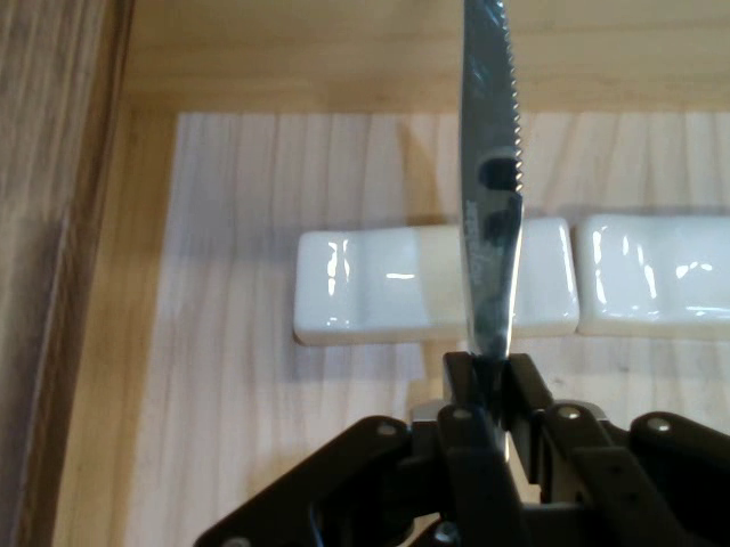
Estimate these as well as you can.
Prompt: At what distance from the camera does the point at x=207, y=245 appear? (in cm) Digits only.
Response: 29.4

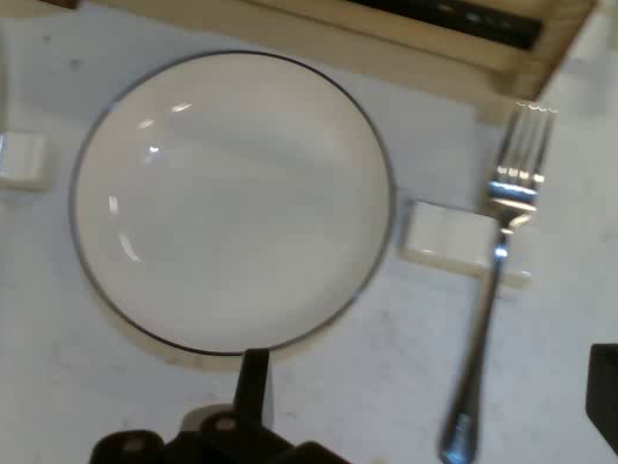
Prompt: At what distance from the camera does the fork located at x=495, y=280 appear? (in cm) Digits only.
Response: 40.9

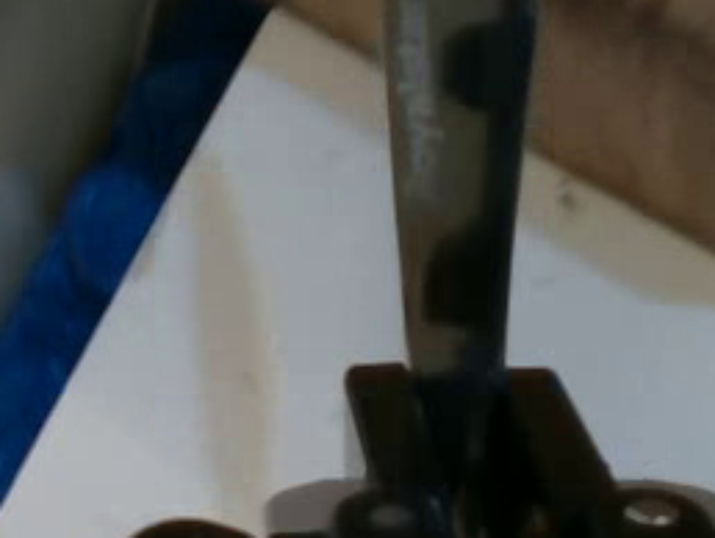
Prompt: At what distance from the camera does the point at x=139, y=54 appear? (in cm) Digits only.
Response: 73.9

